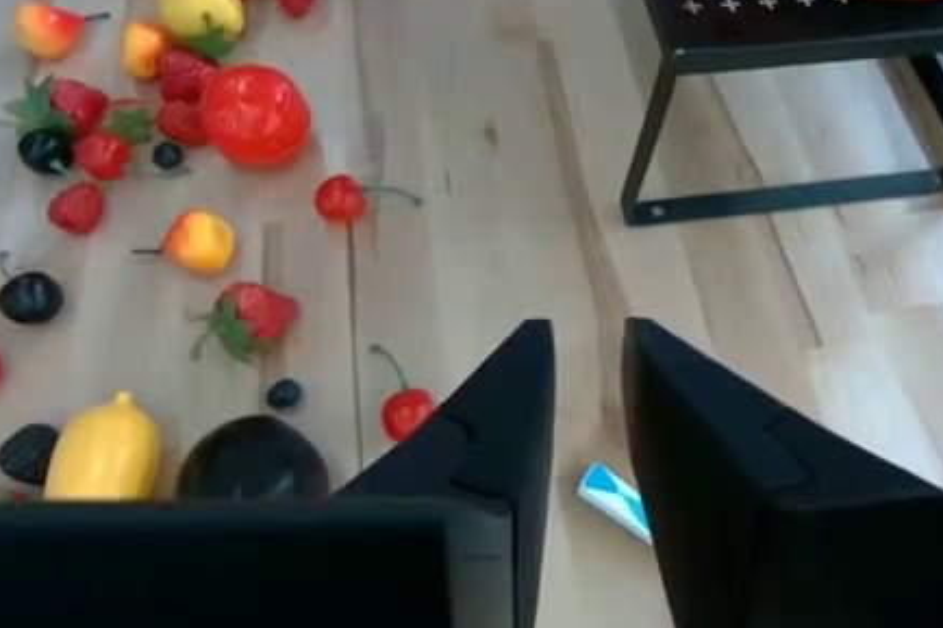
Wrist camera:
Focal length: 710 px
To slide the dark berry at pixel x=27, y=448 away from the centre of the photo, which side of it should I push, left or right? right
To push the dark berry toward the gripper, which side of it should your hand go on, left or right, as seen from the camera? left
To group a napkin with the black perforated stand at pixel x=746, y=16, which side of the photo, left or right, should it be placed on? right
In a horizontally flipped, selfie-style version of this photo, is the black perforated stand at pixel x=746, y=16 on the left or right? left
